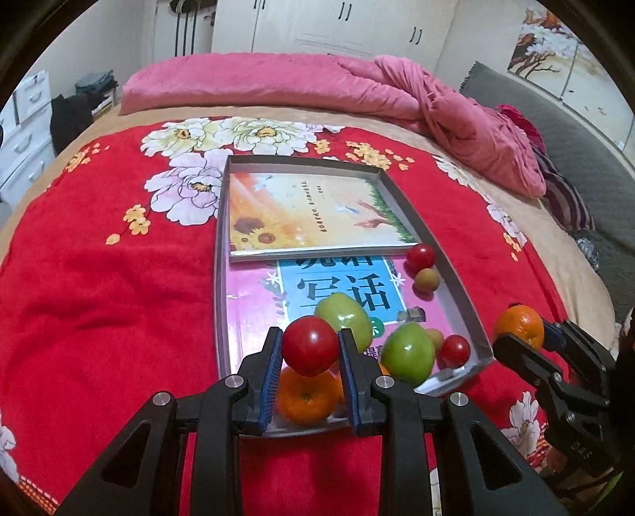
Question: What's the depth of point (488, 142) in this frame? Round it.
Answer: 48cm

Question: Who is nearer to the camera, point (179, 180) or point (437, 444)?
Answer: Point (437, 444)

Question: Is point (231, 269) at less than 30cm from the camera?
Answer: Yes

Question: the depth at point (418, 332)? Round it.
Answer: 17cm

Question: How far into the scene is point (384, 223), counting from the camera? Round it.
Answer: 28cm

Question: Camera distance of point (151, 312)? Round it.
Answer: 17cm

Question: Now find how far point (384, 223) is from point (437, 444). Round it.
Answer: 25cm

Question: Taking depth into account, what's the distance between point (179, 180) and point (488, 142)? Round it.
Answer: 73cm

